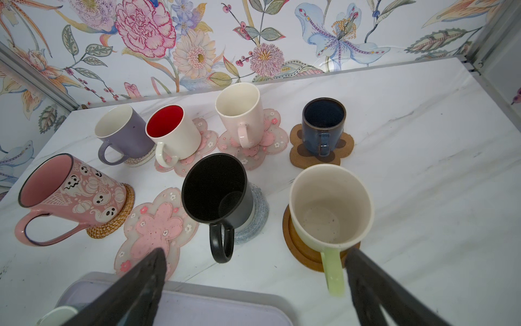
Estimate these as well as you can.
Relative to my fingers, the grey knitted coaster located at column 260, row 208 is on my right.
The picture puts the grey knitted coaster located at column 260, row 208 at a depth of 310 mm.
